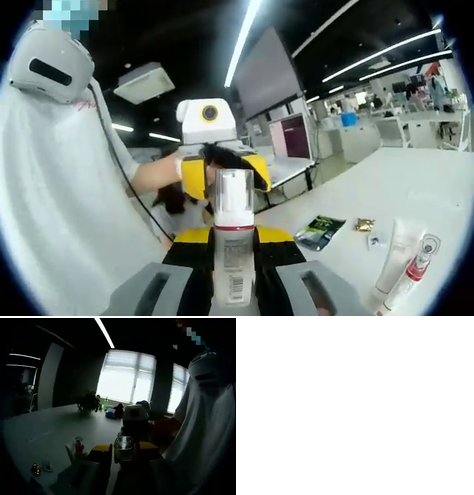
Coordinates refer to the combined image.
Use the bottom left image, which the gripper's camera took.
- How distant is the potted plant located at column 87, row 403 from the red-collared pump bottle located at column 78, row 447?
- 0.8 metres or so.
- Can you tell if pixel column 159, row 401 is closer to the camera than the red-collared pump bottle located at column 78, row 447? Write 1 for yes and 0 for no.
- 0
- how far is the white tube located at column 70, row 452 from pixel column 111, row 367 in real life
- The distance is about 2.7 metres.
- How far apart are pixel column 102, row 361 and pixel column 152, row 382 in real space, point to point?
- It comes to 1.9 metres.
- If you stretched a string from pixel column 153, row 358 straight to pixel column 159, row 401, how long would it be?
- Estimated: 1.5 metres.
